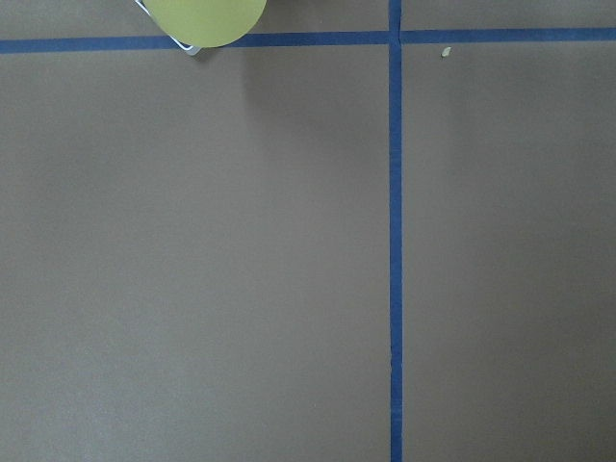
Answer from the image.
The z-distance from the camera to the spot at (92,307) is 0.365 metres.
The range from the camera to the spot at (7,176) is 0.354 metres.
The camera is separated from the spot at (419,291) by 0.366 metres.
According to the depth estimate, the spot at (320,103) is 0.350 metres from the camera.
